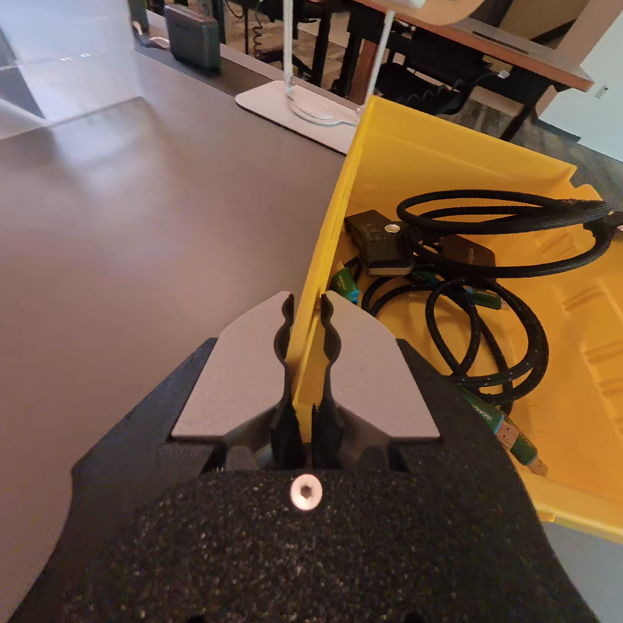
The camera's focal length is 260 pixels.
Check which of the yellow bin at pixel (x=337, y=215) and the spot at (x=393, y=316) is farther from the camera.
spot at (x=393, y=316)
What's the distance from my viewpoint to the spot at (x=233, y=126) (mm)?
366
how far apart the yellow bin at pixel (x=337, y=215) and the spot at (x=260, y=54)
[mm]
3027
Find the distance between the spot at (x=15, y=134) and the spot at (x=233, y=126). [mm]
230
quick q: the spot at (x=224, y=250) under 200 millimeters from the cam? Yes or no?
No.
